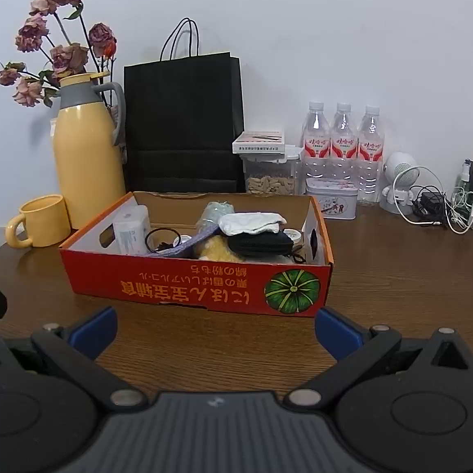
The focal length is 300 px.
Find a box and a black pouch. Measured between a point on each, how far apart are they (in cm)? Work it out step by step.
Box: pixel (97, 267), depth: about 35.2 cm
Black pouch: pixel (267, 243), depth: about 32.4 cm
Gap in the image plane: about 20.4 cm
Depth gap = 35.2 - 32.4 = 2.8 cm
Total distance = sqrt(gap in the image plane^2 + depth gap^2) = sqrt(20.4^2 + 2.8^2) = 20.6 cm
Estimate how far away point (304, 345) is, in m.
0.290
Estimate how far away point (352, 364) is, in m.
0.067
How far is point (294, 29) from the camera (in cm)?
55.2
